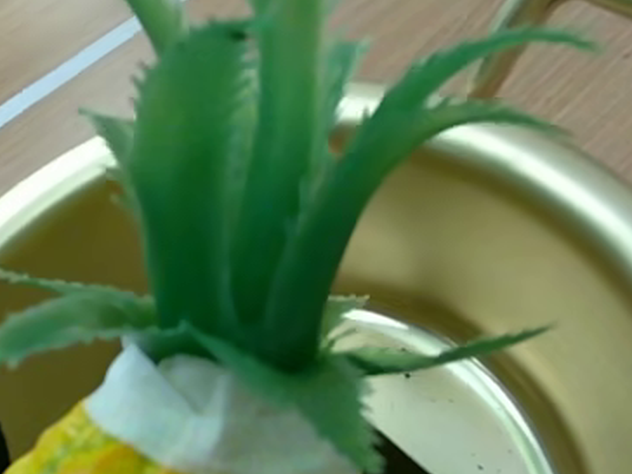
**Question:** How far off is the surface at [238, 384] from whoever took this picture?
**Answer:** 3.3 in

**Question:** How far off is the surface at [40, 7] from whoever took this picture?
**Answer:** 12.3 in

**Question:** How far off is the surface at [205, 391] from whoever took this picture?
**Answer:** 3.2 in

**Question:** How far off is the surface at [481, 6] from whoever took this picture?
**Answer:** 10.2 in

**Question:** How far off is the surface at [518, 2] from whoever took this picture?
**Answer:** 5.3 in

